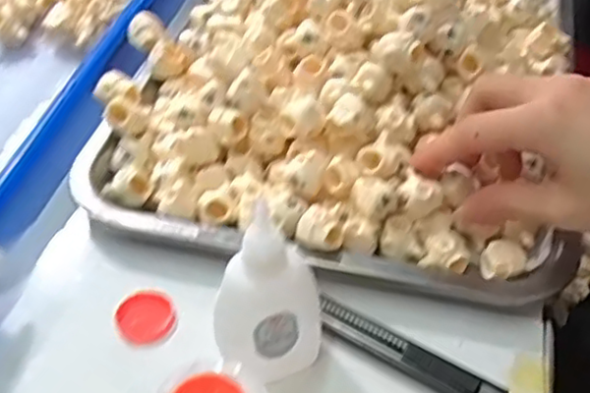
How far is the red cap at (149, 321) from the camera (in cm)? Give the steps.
Opposite edges: (114, 318), (176, 318)
Actual span: about 2.9 cm
Span in the image = 176 - 114 = 62 px
Focal length: about 660 px
Distance = focal length * actual span / span in the image = 660 * 2.9 / 62 = 30.9 cm
